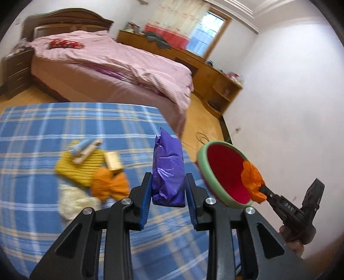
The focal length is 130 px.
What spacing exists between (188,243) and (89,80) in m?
1.039

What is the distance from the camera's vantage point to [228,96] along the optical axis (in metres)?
2.384

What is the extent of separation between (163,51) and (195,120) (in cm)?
195.7

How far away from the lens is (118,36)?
7.846ft

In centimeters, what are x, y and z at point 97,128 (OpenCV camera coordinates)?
(-17.2, -3.2, 27.7)

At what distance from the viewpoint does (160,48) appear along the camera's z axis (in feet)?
8.238

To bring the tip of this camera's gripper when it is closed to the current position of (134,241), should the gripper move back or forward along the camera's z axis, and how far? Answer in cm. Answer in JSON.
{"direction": "forward", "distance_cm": 2.1}

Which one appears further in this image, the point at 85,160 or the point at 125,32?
the point at 125,32

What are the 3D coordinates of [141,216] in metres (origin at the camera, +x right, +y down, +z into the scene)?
(-0.017, 0.044, 0.070)

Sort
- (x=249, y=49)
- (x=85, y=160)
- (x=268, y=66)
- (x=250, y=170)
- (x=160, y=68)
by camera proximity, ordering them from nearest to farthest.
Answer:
(x=85, y=160) < (x=250, y=170) < (x=160, y=68) < (x=268, y=66) < (x=249, y=49)

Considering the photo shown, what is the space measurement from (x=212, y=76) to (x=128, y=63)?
2.305 metres

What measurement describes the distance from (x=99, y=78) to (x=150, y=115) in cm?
64.9

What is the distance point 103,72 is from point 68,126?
0.734 meters

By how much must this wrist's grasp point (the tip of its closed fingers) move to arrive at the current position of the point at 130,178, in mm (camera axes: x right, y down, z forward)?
(-73, 32, 101)

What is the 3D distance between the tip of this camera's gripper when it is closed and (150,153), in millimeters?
176

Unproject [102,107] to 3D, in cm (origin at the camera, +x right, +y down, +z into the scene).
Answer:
(-19.7, -10.2, 33.7)

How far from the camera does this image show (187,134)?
1.567m

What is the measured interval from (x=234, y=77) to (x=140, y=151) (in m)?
2.616

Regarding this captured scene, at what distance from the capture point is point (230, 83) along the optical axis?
2276 mm

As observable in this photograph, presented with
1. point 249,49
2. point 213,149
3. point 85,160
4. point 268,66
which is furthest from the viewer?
point 249,49

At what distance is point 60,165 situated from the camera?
16.2 cm

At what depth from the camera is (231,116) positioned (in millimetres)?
2055

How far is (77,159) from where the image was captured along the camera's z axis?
181mm

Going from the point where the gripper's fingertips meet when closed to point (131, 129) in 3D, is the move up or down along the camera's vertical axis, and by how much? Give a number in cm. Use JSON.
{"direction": "up", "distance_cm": 6.9}

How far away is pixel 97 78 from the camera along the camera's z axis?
74.3cm

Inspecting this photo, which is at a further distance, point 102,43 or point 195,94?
point 195,94
